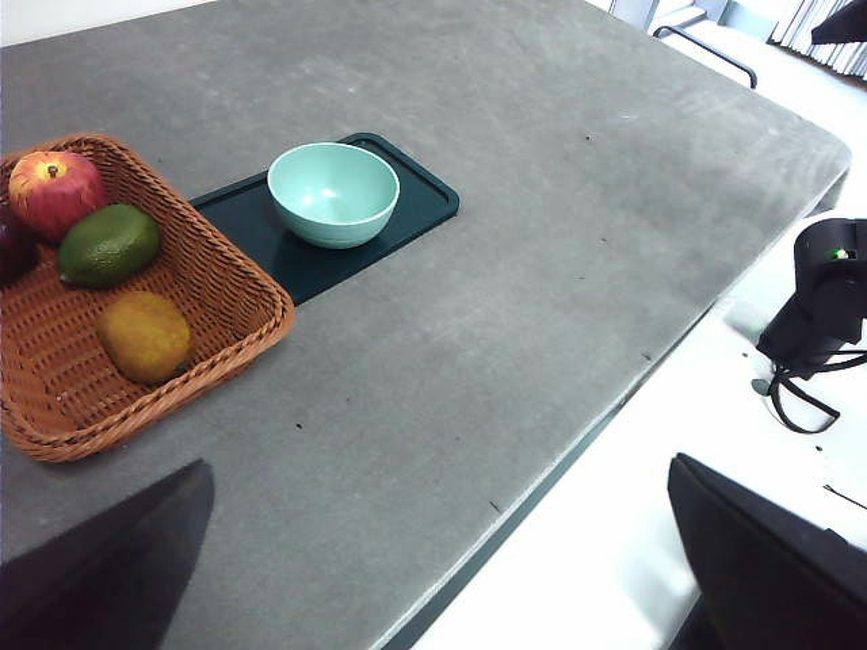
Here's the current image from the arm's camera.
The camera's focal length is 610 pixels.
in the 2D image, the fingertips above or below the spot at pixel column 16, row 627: above
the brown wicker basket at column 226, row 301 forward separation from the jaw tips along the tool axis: 14.3 inches
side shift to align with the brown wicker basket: left: 6.9 inches
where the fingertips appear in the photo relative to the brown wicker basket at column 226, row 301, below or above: below
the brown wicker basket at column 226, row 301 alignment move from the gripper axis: left: 6.9 inches / down: 3.3 inches
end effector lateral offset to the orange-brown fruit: left: 8.2 inches
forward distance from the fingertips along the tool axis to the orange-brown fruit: 11.6 inches
